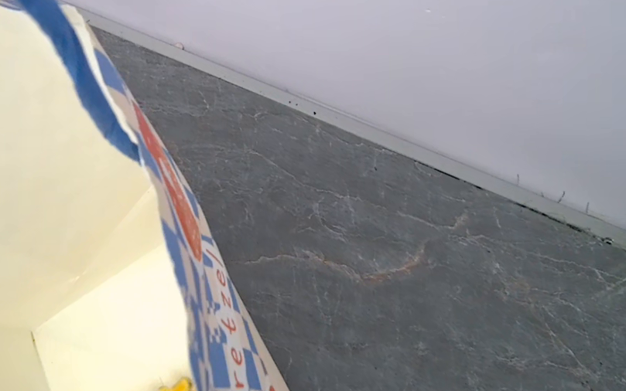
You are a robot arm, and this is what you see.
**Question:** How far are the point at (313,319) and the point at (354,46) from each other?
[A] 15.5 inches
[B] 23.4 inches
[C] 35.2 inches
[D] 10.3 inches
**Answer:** D

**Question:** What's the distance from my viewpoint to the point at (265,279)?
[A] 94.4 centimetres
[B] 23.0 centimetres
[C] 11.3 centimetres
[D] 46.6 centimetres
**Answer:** D

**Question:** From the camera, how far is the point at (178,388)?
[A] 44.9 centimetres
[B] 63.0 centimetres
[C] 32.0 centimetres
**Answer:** C

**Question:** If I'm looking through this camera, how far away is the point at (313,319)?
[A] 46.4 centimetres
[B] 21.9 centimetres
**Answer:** A

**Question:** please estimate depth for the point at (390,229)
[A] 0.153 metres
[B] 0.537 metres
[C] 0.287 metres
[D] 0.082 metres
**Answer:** B

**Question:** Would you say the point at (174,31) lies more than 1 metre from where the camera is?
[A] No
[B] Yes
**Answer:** A

